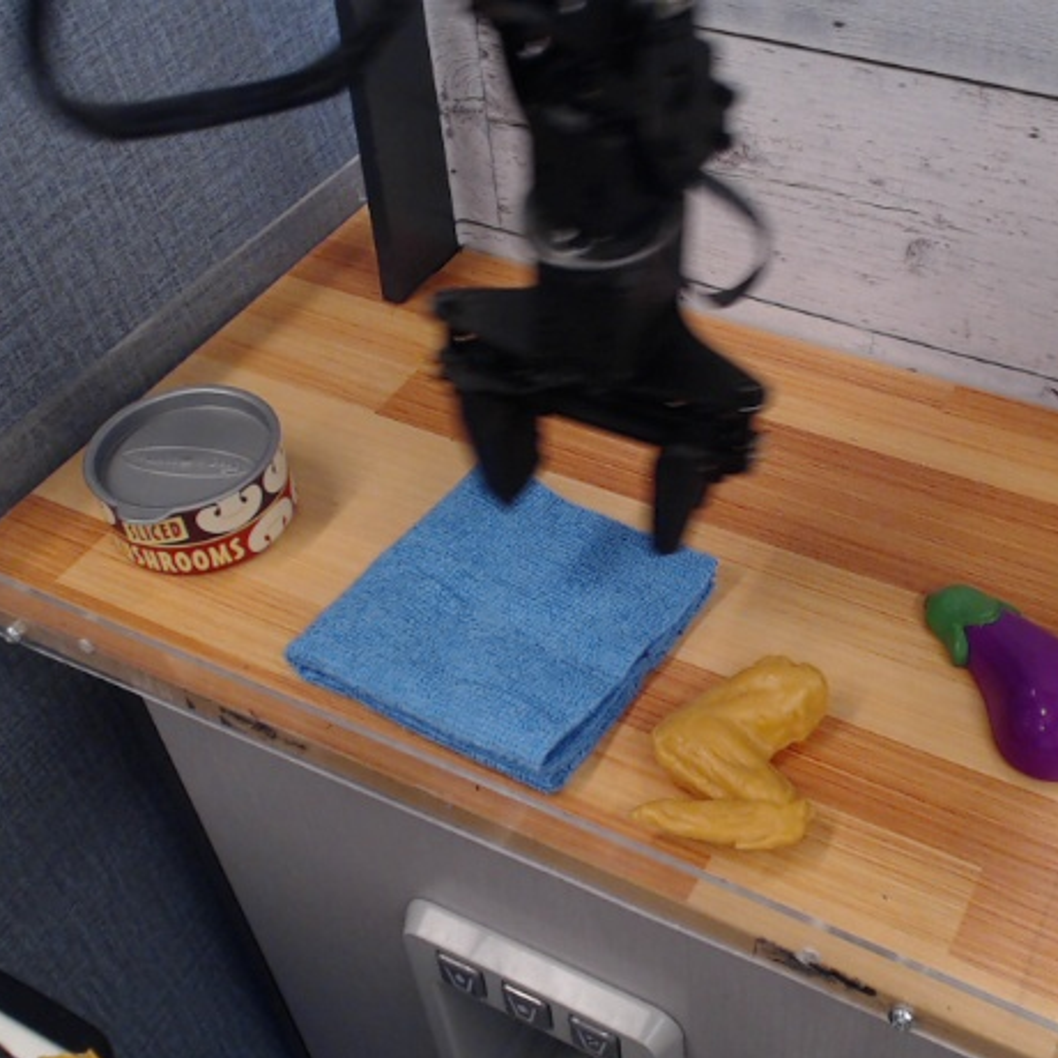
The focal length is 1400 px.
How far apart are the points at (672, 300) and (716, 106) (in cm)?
7.1
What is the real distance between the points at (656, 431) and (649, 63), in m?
0.124
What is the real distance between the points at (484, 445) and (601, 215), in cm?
10.3
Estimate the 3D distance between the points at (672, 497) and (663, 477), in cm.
0.9
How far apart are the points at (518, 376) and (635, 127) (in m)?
0.102
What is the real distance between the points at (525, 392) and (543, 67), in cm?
10.1
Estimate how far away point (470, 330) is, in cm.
40.9
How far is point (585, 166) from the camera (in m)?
0.337
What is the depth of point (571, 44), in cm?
35.3
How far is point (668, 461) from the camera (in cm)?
40.1
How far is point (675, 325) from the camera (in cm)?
39.9
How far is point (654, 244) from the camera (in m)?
0.354
